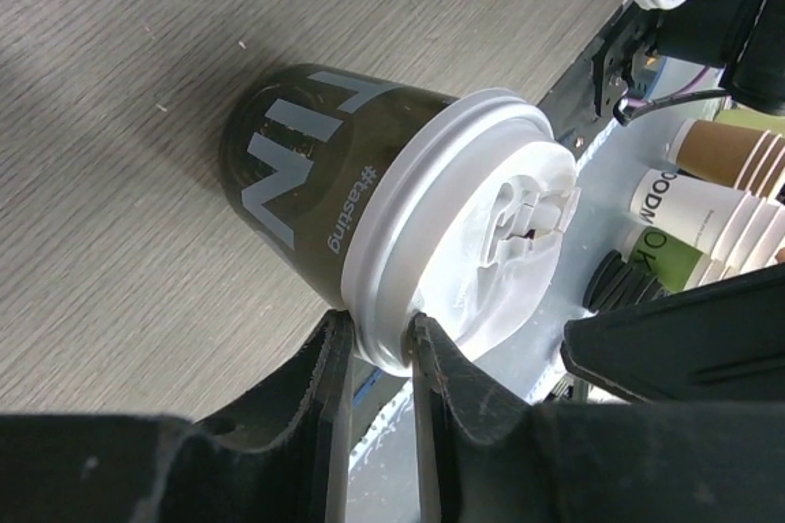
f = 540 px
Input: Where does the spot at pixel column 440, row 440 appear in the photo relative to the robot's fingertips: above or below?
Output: Below.
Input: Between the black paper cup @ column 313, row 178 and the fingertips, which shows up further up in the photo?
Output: The black paper cup @ column 313, row 178.
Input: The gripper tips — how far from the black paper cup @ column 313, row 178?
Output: Approx. 4 centimeters.
